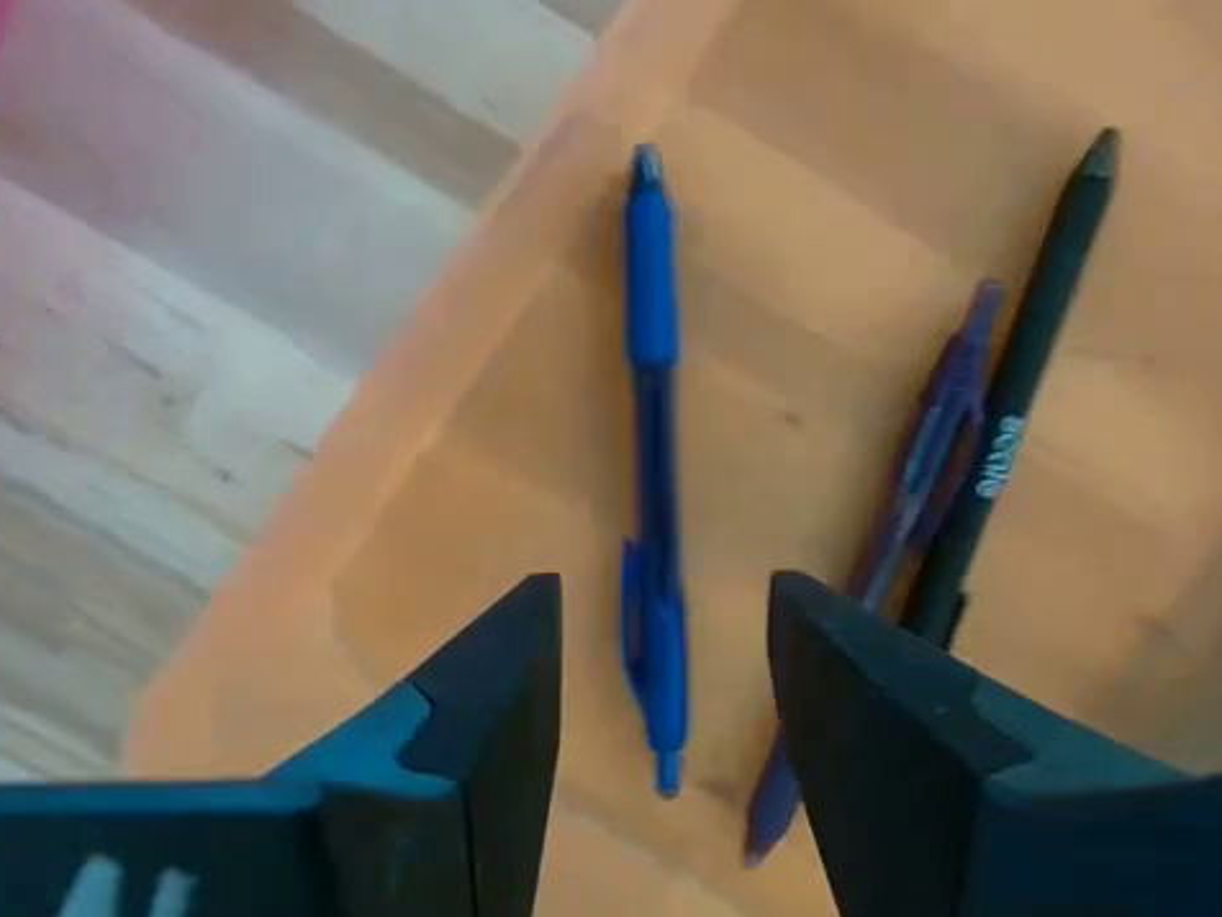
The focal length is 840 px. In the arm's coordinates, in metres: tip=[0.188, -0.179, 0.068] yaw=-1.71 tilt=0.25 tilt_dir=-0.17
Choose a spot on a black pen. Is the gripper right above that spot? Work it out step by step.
Black pen: pixel (935, 599)
Where the gripper would land: (643, 510)
Error right in the image: about 0.066 m
Error up in the image: about -0.020 m
Image right, in the arm's axes = (cos(yaw), sin(yaw)) = (cos(-1.71), sin(-1.71)) = (-0.139, -0.990)
Image up, in the arm's axes = (-sin(yaw), cos(yaw)) = (0.990, -0.139)
Move = error right * image right + error up * image up = 0.066 * (-0.139, -0.990) + (-0.020) * (0.990, -0.139) = (-0.029, -0.063) m
Goal = tip + move = (0.188, -0.179) + (-0.029, -0.063) = (0.159, -0.242) m
Length of the move = sqrt((-0.029)^2 + (-0.063)^2) = 0.069 m
Lined up (within 0.02 m)? 0.069 >= 0.02, so no
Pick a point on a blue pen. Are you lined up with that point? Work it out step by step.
Blue pen: pixel (650, 566)
Where the gripper would land: (643, 510)
Error right in the image: about 0.002 m
Error up in the image: about -0.012 m
Image right, in the arm's axes = (cos(yaw), sin(yaw)) = (cos(-1.71), sin(-1.71)) = (-0.139, -0.990)
Image up, in the arm's axes = (-sin(yaw), cos(yaw)) = (0.990, -0.139)
Move = error right * image right + error up * image up = 0.002 * (-0.139, -0.990) + (-0.012) * (0.990, -0.139) = (-0.012, 0.000) m
Goal = tip + move = (0.188, -0.179) + (-0.012, 0.000) = (0.176, -0.179) m
Length of the move = sqrt((-0.012)^2 + 0.000^2) = 0.012 m
Lined up (within 0.02 m)? 0.012 < 0.02, so yes
